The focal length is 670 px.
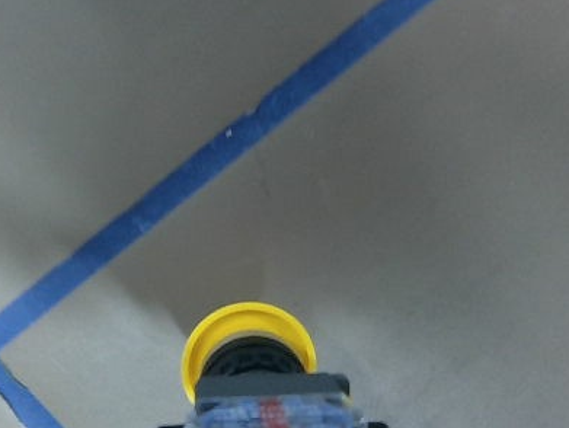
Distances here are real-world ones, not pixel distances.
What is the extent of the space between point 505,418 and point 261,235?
0.365 ft

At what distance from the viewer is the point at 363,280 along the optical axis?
0.233 m

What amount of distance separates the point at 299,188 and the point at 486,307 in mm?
78

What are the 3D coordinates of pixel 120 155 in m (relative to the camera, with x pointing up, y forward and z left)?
(0.019, 0.214, 0.053)

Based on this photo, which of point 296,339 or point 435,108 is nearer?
point 296,339

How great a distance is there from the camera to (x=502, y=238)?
0.237 meters

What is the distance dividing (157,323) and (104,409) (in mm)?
36

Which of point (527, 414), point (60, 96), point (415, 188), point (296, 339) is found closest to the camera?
point (296, 339)

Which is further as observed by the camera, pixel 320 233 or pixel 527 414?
pixel 527 414

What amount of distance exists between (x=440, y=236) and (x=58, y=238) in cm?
12.7

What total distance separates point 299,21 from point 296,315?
0.317ft

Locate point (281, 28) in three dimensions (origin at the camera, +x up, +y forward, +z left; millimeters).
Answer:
(58, 214, 1)

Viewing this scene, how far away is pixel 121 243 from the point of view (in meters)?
0.219

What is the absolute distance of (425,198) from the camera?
0.757 ft

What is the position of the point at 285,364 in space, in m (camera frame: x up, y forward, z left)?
(-0.038, 0.173, 0.000)

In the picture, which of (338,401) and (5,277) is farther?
(5,277)

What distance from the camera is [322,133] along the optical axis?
0.728 ft

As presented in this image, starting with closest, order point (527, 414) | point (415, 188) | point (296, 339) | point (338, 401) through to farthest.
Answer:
point (338, 401) → point (296, 339) → point (415, 188) → point (527, 414)

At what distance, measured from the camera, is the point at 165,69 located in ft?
0.694

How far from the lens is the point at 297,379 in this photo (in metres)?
0.149

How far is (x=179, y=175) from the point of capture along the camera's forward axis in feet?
0.714

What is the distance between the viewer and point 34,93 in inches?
8.15

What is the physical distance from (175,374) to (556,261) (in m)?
0.136
